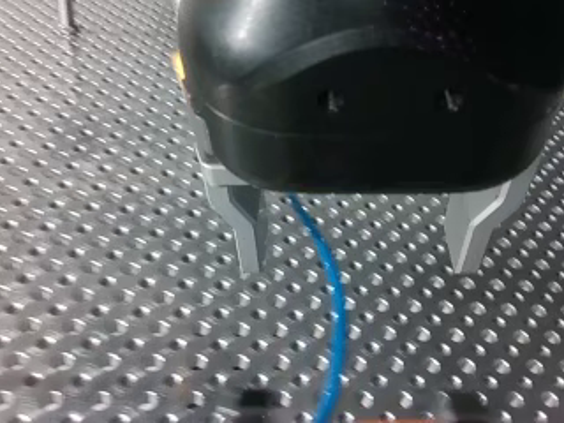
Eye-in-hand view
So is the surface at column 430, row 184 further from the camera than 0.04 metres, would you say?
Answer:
Yes.
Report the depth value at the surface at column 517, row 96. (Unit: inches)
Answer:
3.4 inches from the camera.
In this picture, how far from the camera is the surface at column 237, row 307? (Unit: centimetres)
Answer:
29.0 centimetres, roughly.
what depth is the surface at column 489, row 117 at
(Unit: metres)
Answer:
The surface at column 489, row 117 sits about 0.089 metres away.
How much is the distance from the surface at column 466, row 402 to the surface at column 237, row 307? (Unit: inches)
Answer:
Estimated: 5.0 inches.
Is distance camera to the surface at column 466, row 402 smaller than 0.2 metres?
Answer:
No.
